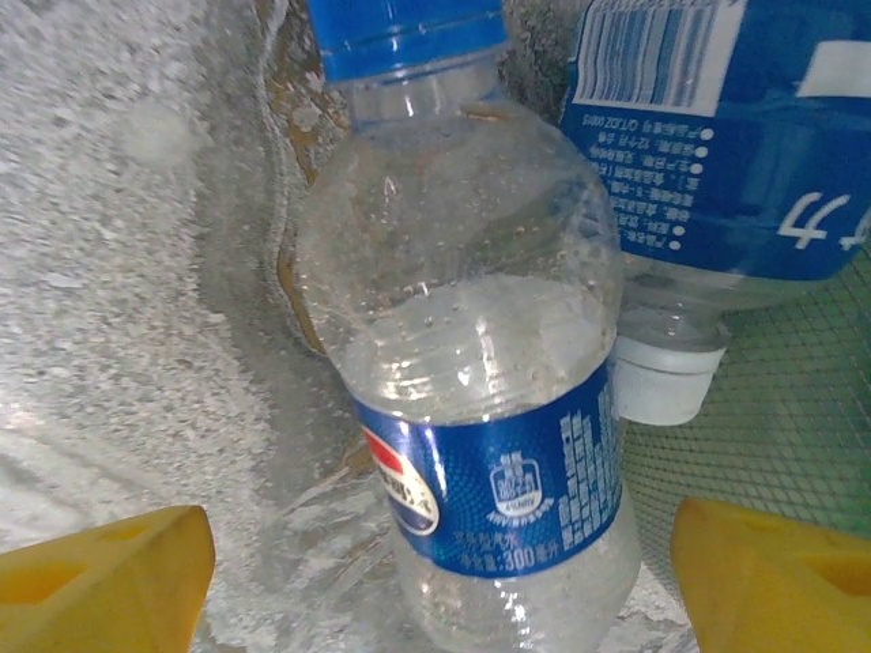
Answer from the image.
What offset, measured in the gripper's frame, separates the fingertips from the bottle near [457, 271]?
Right by 0.1 in / up by 1.7 in / forward by 0.4 in.
teleop check: sideways distance from claw to the blue label near [506, 497]?
Right by 0.5 in.
